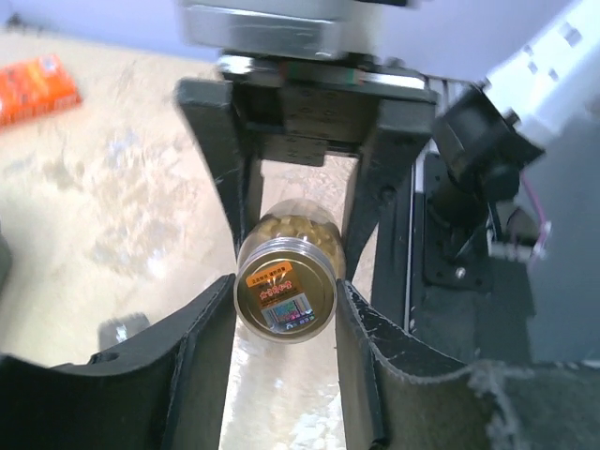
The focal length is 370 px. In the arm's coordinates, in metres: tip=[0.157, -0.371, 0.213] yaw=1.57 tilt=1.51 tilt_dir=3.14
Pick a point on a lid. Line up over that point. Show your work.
Lid: pixel (286, 294)
Spot straight below the gripper: (285, 288)
Gap right in the image: about 0.001 m
Gap up in the image: about -0.007 m
Image right, in the arm's axes = (cos(yaw), sin(yaw)) = (cos(1.57), sin(1.57)) = (0.001, 1.000)
Image up, in the arm's axes = (-sin(yaw), cos(yaw)) = (-1.000, 0.001)
Move = gap right * image right + gap up * image up = 0.001 * (0.001, 1.000) + (-0.007) * (-1.000, 0.001) = (0.007, 0.001) m
Target = tip + move = (0.157, -0.371) + (0.007, 0.001) = (0.164, -0.370) m
Distance to move = sqrt(0.007^2 + 0.001^2) = 0.007 m
Lined up already (within 0.02 m)? 0.007 < 0.02, so yes
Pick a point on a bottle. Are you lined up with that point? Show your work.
Bottle: pixel (291, 260)
Spot straight below the gripper: (285, 288)
Gap right in the image: about 0.002 m
Gap up in the image: about 0.002 m
Image right, in the arm's axes = (cos(yaw), sin(yaw)) = (cos(1.57), sin(1.57)) = (0.001, 1.000)
Image up, in the arm's axes = (-sin(yaw), cos(yaw)) = (-1.000, 0.001)
Move = gap right * image right + gap up * image up = 0.002 * (0.001, 1.000) + 0.002 * (-1.000, 0.001) = (-0.002, 0.002) m
Target = tip + move = (0.157, -0.371) + (-0.002, 0.002) = (0.155, -0.369) m
Distance to move = sqrt((-0.002)^2 + 0.002^2) = 0.003 m
Lined up (within 0.02 m)? 0.003 < 0.02, so yes
